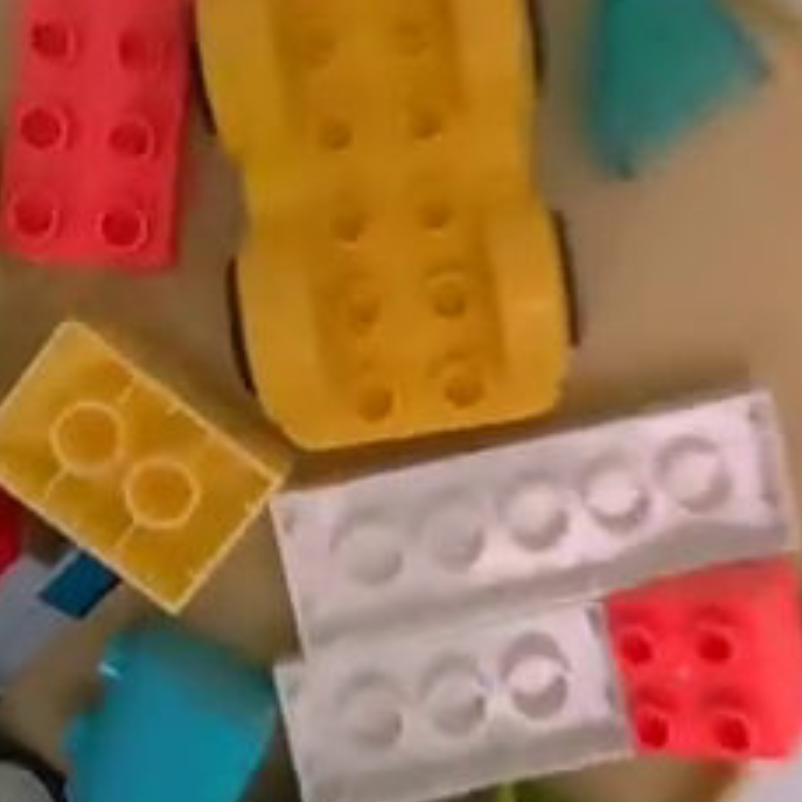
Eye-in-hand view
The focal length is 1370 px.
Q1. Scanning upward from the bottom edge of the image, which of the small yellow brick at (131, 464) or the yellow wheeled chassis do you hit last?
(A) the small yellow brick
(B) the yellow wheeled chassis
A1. (B)

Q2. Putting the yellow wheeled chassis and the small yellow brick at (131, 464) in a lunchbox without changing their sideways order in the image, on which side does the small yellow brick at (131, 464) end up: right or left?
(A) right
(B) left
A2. (B)

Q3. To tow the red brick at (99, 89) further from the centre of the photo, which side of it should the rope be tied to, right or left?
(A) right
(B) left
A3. (B)

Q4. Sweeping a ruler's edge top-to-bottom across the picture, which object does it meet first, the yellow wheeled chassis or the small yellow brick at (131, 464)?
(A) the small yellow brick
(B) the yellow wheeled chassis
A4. (B)

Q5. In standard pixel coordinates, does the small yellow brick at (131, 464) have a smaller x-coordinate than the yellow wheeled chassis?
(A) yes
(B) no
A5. (A)

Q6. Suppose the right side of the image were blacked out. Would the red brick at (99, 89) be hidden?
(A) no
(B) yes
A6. (A)

